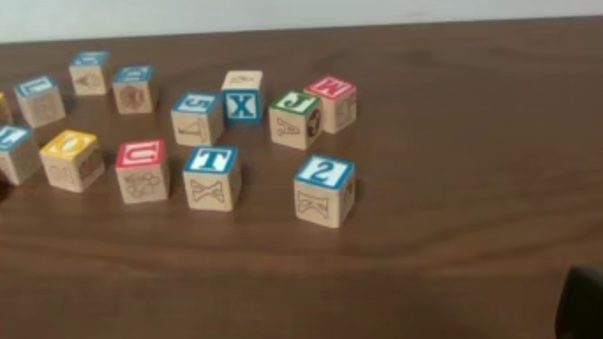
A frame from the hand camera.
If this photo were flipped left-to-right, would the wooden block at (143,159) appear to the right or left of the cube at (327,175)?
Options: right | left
right
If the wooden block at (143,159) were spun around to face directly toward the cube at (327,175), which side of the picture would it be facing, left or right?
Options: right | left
right
